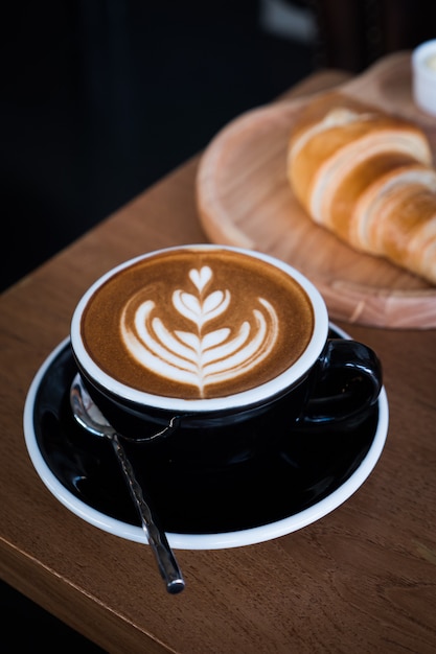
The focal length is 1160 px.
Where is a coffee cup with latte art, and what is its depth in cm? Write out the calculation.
Pixel: (213, 351)
Edge pixels: (71, 330), (381, 374)
Apparent size = sqrt((381 - 71)^2 + (374 - 330)^2) = 313 px
Physical size: about 12.9 cm
Depth = focal length * physical size / apparent size = 1160 * 12.9 / 313 = 47.8 cm
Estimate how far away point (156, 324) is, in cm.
48.9
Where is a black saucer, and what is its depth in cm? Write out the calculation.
Pixel: (197, 492)
Edge pixels: (30, 454), (353, 489)
Apparent size = sqrt((353 - 30)^2 + (489 - 454)^2) = 325 px
Physical size: about 13.4 cm
Depth = focal length * physical size / apparent size = 1160 * 13.4 / 325 = 47.8 cm
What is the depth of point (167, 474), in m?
0.485
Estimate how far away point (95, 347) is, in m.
0.474
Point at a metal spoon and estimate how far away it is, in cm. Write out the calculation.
Pixel: (143, 508)
Edge pixels: (74, 378), (181, 589)
Apparent size = sqrt((181 - 74)^2 + (589 - 378)^2) = 237 px
Physical size: about 9.6 cm
Depth = focal length * physical size / apparent size = 1160 * 9.6 / 237 = 47.0 cm
